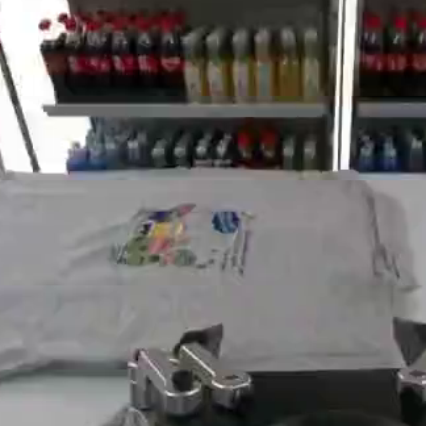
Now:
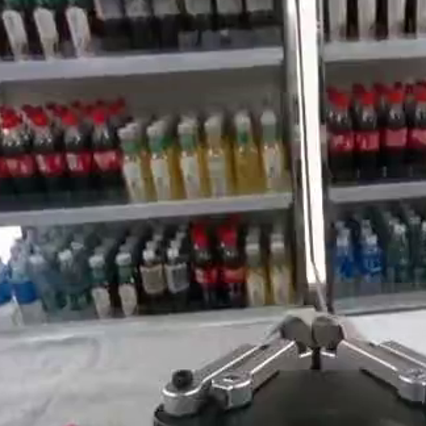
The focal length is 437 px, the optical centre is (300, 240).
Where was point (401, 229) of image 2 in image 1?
[418, 145]
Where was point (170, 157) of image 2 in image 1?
[224, 64]
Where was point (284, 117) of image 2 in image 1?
[325, 37]
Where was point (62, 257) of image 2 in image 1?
[130, 145]
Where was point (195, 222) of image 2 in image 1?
[240, 127]
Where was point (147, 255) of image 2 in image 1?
[200, 150]
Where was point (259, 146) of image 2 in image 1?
[301, 59]
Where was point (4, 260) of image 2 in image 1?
[81, 146]
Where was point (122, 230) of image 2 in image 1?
[178, 130]
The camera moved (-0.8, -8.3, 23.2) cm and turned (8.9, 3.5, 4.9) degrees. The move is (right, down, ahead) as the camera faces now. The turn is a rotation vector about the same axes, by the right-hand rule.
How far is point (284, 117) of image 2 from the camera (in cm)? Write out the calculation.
In image 1: (325, 37)
Lens distortion: small
Without the rotation = (325, 37) rotated by (-8.9, -3.5, -4.9) degrees = (284, 114)
Disparity in y = 114 − 117 = -3 px, too small to triangulate
Depth ≈ 113.6 cm
